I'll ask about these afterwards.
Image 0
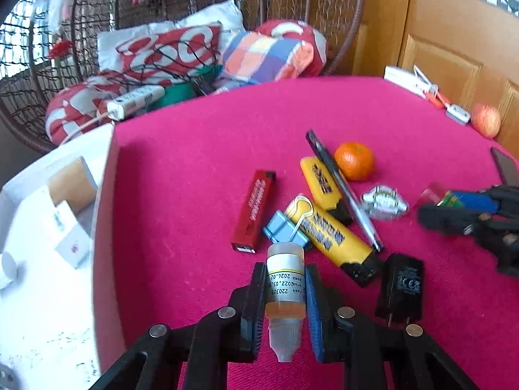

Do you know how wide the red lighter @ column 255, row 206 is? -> Roughly 2.0 cm.
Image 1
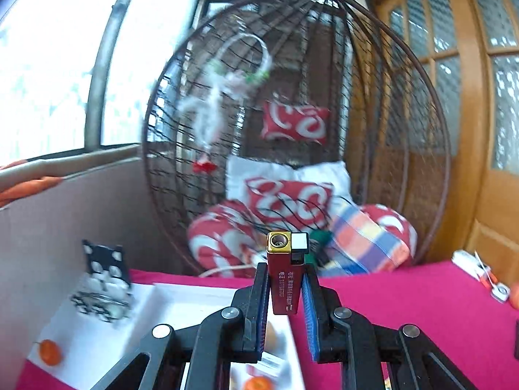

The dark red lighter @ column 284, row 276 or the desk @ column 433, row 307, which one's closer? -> Closer: the dark red lighter
